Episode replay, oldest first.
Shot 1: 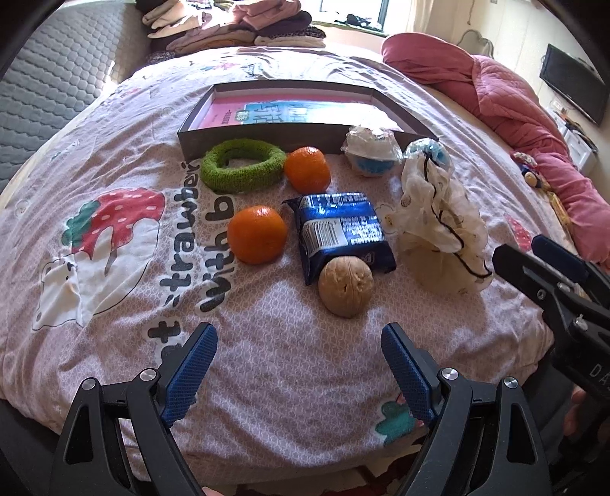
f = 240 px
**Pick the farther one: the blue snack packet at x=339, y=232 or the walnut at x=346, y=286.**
blue snack packet

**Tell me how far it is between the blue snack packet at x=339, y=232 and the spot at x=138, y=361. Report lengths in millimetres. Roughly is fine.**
151

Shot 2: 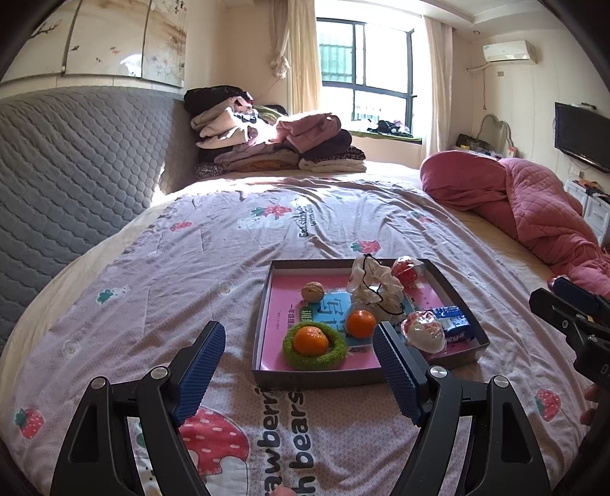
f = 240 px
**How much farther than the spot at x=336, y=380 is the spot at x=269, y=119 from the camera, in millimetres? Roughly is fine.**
1253

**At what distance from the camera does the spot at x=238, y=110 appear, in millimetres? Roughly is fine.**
1151

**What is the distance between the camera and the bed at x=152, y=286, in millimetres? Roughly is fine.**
367

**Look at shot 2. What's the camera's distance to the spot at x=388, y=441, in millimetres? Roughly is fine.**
167

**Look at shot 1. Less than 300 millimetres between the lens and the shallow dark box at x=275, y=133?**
yes

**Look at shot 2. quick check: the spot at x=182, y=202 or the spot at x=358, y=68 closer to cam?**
spot at x=182, y=202

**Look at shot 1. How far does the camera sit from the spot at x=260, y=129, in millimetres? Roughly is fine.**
198

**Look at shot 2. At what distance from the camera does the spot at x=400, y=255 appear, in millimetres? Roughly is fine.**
480

